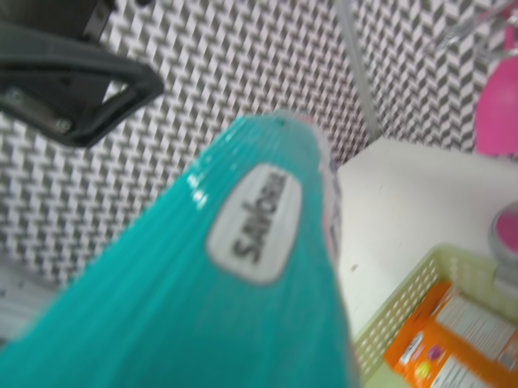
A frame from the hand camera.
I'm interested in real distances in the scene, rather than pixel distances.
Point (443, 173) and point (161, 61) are 678 mm apart.
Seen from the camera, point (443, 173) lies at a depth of 440 mm.
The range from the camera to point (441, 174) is 440 mm.
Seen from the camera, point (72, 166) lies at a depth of 557 mm.
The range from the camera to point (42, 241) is 599 mm.
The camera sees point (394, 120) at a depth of 602 mm.
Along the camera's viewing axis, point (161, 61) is 538 mm out.
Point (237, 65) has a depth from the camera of 576 mm.
